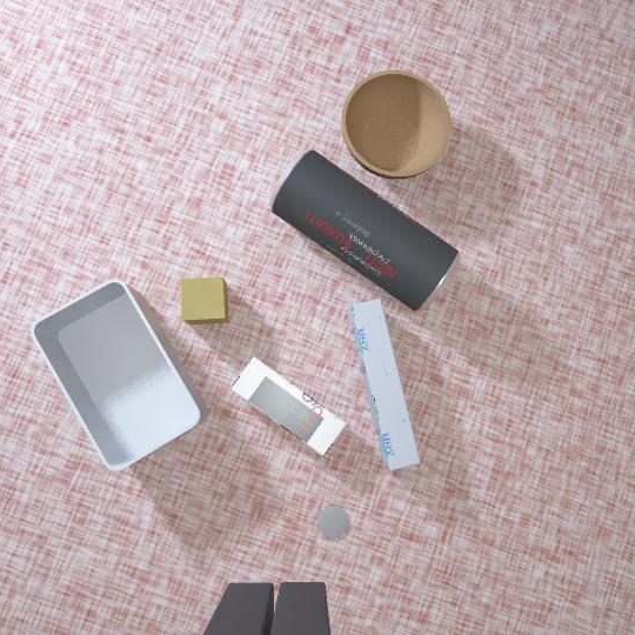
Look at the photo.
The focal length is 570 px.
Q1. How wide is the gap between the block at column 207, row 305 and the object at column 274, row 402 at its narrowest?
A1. 1.3 in

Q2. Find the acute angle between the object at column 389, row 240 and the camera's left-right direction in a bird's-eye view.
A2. 35 deg

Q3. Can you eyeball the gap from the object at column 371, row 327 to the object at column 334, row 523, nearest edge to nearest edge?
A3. 1.6 in

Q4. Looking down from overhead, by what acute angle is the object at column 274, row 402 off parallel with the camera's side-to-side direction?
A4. 36 deg

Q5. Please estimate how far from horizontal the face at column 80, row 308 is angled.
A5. 90 deg

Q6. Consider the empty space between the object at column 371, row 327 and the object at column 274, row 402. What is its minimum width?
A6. 0.8 in

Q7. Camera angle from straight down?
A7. 7 deg

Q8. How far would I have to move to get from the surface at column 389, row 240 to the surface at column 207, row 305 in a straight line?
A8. 5.2 in

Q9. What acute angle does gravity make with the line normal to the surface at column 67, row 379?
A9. 90 deg

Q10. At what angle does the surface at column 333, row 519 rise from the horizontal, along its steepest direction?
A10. 0 deg

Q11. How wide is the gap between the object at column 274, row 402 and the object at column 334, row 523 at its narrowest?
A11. 1.4 in

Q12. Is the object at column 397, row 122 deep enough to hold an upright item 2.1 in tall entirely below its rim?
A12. no

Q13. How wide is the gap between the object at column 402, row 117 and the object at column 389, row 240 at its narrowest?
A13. 0.4 in

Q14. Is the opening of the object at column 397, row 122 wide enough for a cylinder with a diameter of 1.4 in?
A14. yes

